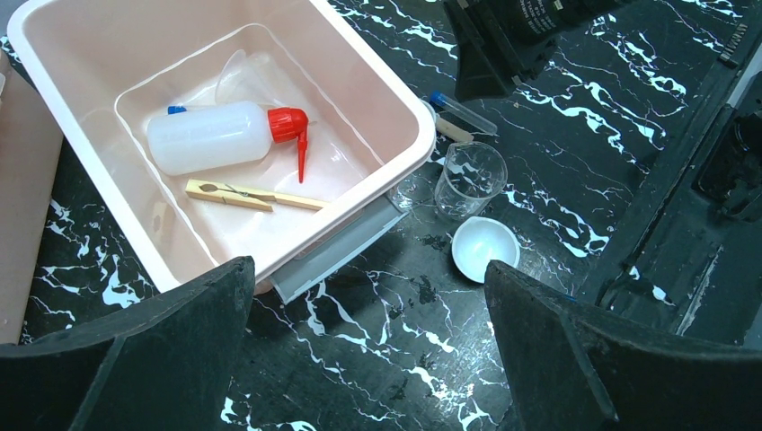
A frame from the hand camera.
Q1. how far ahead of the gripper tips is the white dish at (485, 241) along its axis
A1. 14.5 centimetres

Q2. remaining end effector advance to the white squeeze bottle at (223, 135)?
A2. 21.9 centimetres

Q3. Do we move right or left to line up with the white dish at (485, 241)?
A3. right

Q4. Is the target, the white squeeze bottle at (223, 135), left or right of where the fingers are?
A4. left

